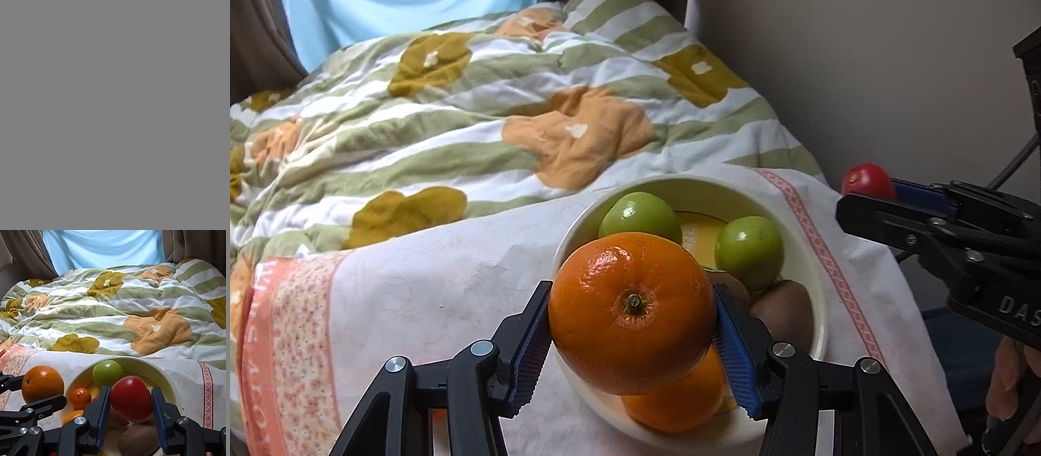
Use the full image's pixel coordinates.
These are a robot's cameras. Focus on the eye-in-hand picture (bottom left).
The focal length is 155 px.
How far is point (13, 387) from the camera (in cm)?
15.4
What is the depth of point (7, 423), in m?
0.094
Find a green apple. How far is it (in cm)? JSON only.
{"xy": [108, 373], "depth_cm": 24.1}
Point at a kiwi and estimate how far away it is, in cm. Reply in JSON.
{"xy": [139, 442], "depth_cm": 17.5}
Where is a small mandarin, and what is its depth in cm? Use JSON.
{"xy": [81, 396], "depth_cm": 24.0}
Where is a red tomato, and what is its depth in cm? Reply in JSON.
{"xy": [131, 398], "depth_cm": 10.4}
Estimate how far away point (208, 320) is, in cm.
56.5
